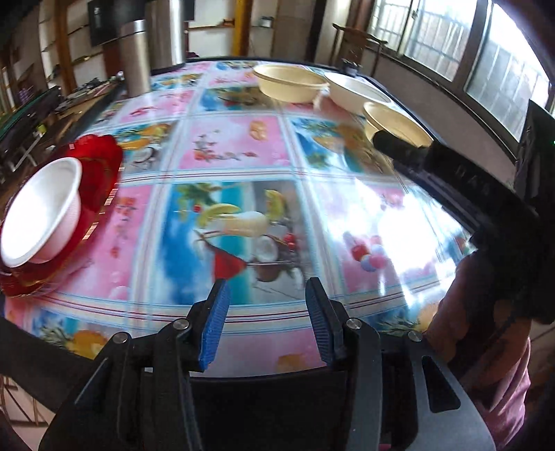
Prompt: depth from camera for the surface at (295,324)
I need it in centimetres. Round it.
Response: 15 centimetres.

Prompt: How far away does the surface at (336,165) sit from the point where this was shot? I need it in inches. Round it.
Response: That's 10 inches.

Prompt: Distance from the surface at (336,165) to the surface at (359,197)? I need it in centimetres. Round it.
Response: I'd say 6 centimetres.

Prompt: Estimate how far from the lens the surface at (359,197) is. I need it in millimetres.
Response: Looks like 231 millimetres.

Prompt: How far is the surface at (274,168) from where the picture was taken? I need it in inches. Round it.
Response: It's roughly 9 inches from the lens.

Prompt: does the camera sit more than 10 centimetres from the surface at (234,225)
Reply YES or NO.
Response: YES

